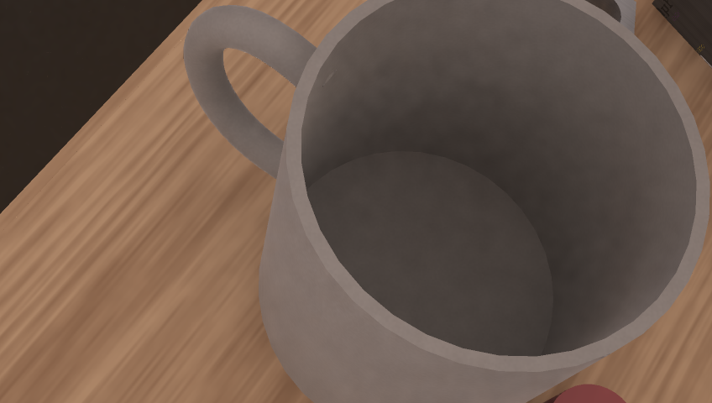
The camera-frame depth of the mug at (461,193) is 30.0 cm.
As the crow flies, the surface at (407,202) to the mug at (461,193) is 1.7 cm.
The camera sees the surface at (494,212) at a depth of 29.9 cm.
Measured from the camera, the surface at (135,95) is 30.0 cm away.
